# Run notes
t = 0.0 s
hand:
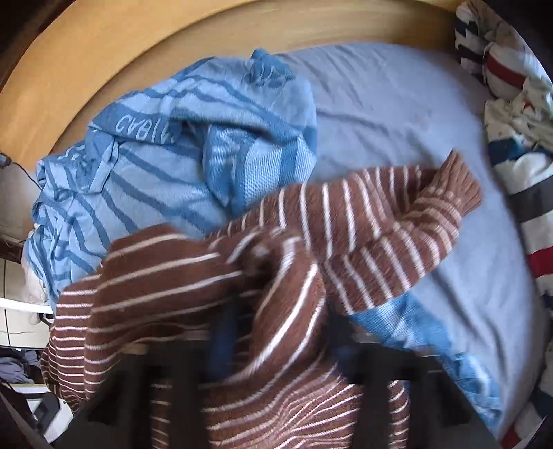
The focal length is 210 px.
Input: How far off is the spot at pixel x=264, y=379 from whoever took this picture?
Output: 2.9 inches
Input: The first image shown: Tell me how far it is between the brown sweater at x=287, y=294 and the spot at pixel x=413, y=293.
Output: 5.0 inches
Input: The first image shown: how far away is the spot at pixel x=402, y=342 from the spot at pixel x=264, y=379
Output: 4.4 inches
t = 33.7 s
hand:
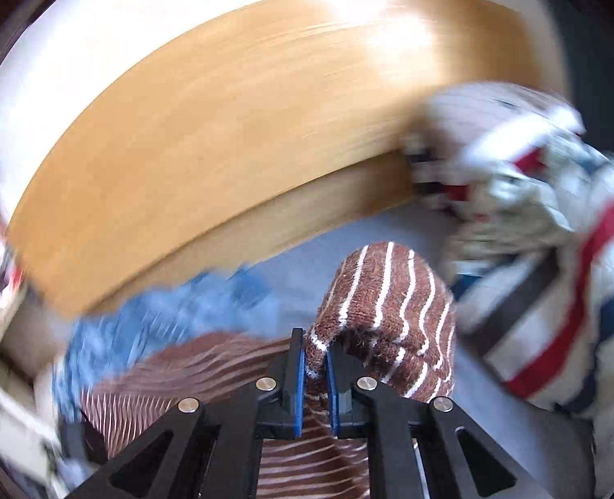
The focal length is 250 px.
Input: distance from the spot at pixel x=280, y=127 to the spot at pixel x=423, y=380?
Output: 16.9 inches
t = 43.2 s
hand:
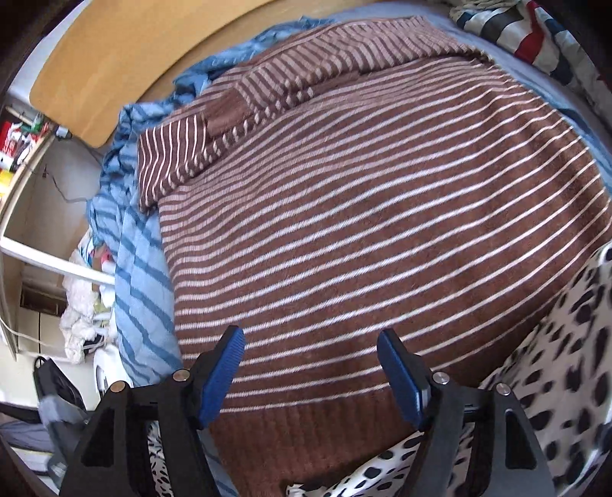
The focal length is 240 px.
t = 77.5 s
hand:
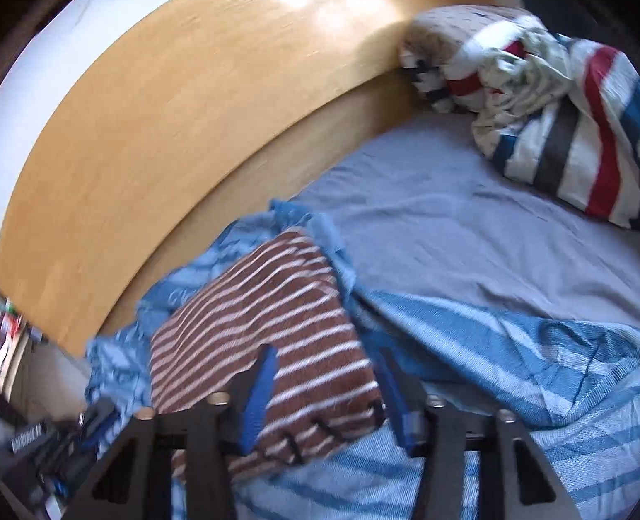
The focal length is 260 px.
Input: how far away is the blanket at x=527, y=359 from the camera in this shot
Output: 4.8 inches
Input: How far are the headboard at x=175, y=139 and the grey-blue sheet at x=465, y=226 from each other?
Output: 16.0 inches
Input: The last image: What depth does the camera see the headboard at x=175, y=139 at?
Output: 12.4 inches
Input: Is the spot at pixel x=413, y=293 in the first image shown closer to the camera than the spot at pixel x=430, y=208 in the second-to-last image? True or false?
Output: true
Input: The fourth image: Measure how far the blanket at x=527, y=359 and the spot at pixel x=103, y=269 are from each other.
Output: 23.3 inches
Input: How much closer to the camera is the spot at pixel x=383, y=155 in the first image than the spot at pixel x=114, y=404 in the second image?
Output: 5.0 inches
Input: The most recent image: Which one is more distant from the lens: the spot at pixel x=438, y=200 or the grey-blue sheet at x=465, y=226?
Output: the spot at pixel x=438, y=200
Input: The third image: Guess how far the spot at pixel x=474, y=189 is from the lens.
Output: 6.2 inches
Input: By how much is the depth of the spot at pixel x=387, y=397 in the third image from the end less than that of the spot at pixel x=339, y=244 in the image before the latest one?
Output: 5.2 inches
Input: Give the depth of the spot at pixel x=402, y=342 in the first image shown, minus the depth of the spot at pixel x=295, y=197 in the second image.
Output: -14.4 inches
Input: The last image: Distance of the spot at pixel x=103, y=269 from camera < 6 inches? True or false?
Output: false
